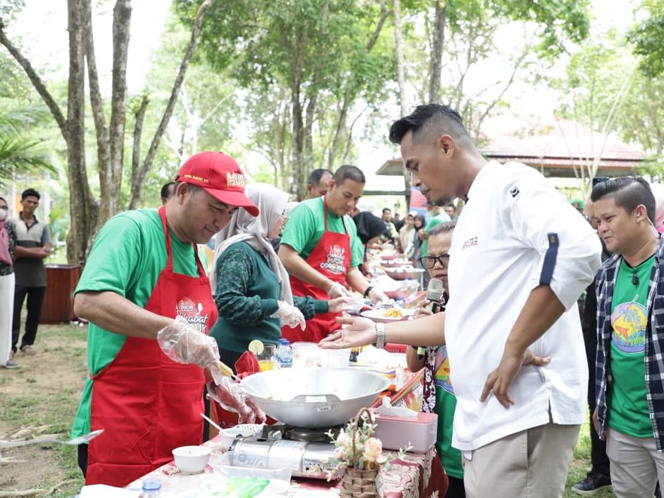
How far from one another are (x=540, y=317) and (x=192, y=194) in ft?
4.25

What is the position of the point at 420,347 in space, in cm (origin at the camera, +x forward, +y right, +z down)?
(270, 38, 42)

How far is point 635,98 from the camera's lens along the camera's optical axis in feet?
80.1

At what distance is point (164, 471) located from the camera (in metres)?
1.95

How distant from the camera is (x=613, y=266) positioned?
2912mm

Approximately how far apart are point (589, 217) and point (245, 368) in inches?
115

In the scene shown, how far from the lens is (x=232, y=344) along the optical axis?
127 inches

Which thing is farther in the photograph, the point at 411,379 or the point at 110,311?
the point at 411,379

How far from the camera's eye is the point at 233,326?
3208 mm

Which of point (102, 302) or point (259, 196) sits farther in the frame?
point (259, 196)

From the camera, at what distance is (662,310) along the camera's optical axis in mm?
2608

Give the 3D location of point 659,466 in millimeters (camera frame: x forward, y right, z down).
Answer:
(2670, 1392, 924)

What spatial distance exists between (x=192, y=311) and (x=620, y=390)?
1.92 meters

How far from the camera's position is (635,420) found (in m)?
2.73

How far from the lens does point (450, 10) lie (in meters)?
12.5

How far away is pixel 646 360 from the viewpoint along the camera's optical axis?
8.74 ft

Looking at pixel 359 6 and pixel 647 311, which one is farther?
pixel 359 6

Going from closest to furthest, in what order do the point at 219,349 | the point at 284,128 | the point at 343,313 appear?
1. the point at 219,349
2. the point at 343,313
3. the point at 284,128

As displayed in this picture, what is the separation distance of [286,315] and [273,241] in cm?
258

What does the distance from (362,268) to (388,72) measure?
32.3 ft

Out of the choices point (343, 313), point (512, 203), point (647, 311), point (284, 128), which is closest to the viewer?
point (512, 203)

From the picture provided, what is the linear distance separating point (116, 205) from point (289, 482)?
7974 mm

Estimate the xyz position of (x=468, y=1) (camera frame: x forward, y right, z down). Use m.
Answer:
(12.68, 2.74, -4.95)
